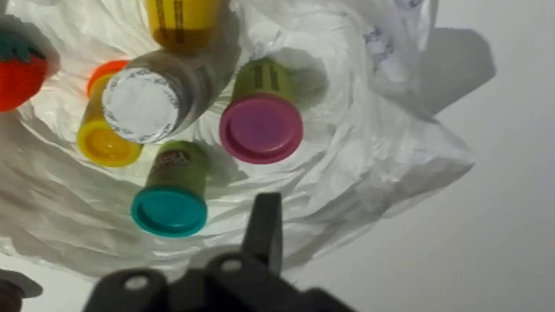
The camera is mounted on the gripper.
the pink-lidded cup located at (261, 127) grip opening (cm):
4
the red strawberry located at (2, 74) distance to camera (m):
0.30
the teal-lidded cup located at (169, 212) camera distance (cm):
37
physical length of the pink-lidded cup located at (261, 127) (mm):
65
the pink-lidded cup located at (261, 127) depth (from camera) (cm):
32
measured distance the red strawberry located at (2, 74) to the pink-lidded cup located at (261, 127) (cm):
15
